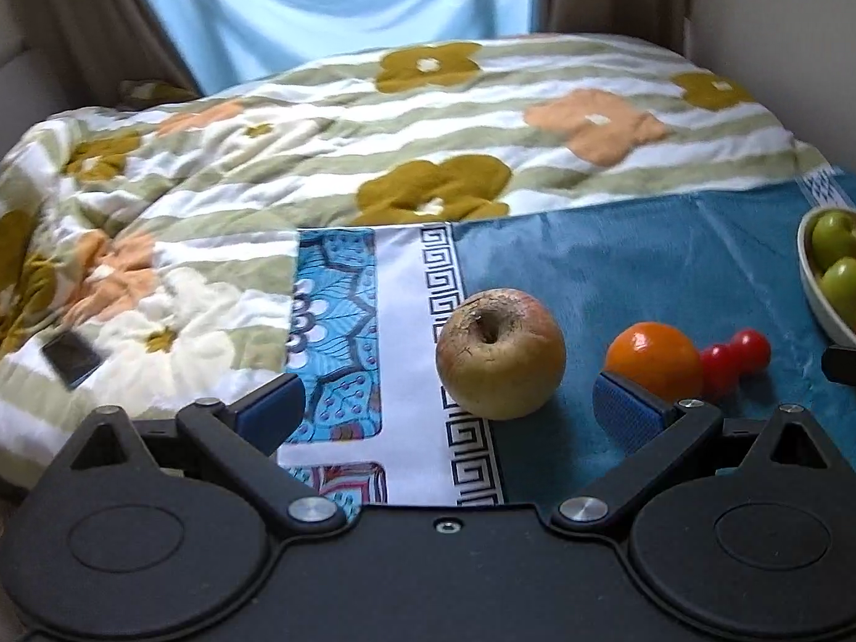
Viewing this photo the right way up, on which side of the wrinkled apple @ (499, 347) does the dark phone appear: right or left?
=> Left
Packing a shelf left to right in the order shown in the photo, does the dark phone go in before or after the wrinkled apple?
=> Before
